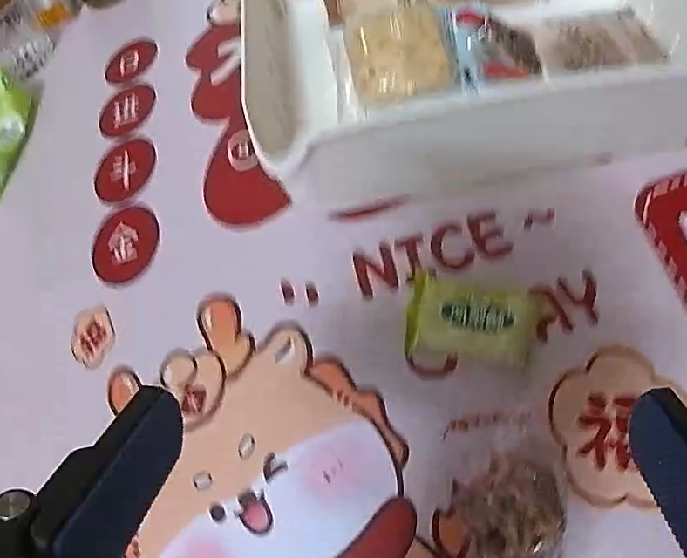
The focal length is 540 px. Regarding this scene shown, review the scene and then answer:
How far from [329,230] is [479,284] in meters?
0.097

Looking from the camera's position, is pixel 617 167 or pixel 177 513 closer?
pixel 177 513

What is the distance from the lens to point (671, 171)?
12.13 inches

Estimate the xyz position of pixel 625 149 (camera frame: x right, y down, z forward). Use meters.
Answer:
(0.185, -0.084, 0.312)

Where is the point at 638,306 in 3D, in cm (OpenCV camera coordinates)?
(16.8, 1.8, 27.6)

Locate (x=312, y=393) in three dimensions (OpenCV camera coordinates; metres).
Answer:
(-0.017, 0.062, 0.288)

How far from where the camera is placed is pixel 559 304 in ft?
0.937

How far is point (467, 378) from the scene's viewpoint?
277 mm

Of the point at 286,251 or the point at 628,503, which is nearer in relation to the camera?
the point at 628,503

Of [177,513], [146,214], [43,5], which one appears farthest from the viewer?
[43,5]

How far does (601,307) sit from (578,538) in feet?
0.425

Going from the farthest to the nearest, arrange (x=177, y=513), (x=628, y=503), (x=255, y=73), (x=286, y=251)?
(x=286, y=251) > (x=255, y=73) > (x=177, y=513) > (x=628, y=503)

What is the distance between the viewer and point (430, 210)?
1.066 ft

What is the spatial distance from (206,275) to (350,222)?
9.7 centimetres

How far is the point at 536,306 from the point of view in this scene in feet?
0.912

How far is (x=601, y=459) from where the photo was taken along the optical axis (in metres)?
0.245

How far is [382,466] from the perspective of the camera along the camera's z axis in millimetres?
265

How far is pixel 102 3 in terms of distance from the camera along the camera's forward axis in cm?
49.8

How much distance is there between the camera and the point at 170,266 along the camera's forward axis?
339 mm

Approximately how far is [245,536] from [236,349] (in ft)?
0.350

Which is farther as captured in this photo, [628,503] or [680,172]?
[680,172]

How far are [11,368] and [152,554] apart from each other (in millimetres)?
168

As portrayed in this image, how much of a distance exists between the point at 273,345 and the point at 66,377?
146mm
